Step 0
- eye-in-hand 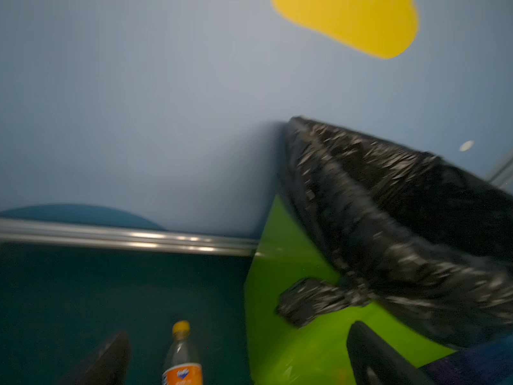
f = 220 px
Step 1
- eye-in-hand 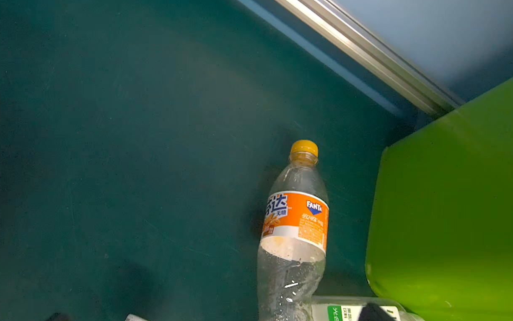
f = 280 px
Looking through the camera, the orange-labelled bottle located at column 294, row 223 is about 26.7cm away.
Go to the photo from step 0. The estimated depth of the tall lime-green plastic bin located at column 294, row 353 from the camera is 27.6cm.
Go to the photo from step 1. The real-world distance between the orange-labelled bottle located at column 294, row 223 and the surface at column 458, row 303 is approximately 16.8cm.
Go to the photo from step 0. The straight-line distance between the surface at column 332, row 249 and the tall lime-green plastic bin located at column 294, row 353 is 17.0cm.
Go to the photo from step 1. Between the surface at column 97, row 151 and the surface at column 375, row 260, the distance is 33.0cm.
